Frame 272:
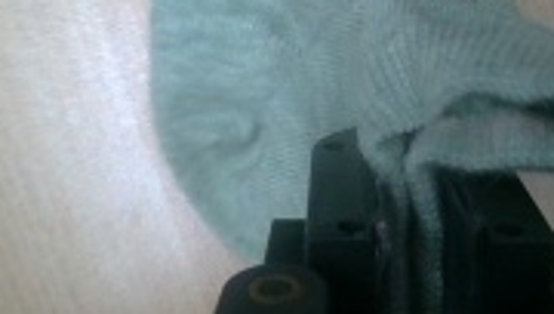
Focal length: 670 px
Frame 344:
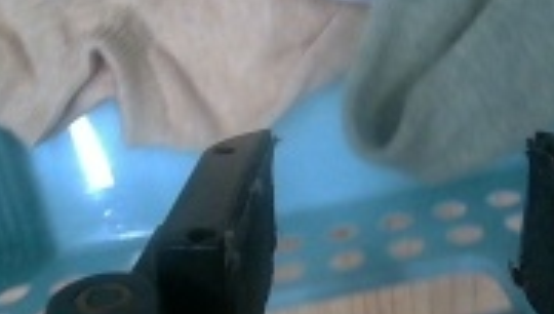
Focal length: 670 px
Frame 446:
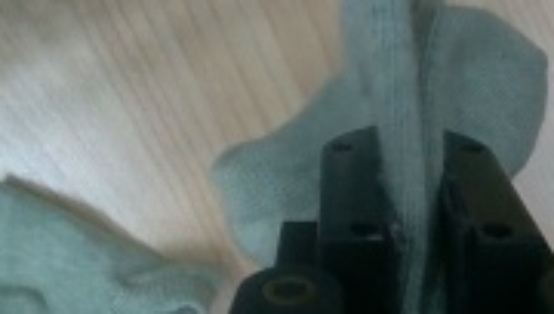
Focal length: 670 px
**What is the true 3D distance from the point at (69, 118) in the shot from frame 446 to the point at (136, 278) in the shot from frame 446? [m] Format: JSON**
{"value_m": 0.056}

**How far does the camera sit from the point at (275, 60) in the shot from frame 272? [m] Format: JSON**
{"value_m": 0.118}

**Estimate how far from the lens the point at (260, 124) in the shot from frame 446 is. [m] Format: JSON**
{"value_m": 0.229}

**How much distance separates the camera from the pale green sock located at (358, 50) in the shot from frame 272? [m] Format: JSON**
{"value_m": 0.097}

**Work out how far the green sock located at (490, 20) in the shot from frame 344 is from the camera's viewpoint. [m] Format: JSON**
{"value_m": 0.145}

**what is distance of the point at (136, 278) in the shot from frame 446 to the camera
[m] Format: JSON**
{"value_m": 0.219}

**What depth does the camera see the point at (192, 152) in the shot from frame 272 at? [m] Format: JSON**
{"value_m": 0.136}

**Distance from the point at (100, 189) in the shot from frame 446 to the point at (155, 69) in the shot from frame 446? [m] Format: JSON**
{"value_m": 0.044}

